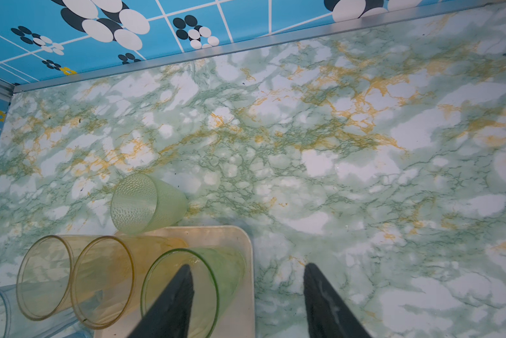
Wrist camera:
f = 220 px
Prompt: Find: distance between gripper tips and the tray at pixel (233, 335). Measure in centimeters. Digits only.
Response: 28.6

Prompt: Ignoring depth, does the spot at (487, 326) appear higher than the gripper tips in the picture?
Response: no

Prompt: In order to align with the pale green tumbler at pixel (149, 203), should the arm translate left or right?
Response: left

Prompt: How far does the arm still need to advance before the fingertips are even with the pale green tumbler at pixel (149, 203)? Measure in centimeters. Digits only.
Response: 16.3

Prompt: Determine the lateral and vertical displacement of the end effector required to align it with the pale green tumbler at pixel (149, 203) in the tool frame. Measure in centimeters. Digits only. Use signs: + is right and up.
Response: -12.3, -9.5

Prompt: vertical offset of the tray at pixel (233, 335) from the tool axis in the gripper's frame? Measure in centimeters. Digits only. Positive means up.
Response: -26.6

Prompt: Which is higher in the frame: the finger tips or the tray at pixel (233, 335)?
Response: the finger tips

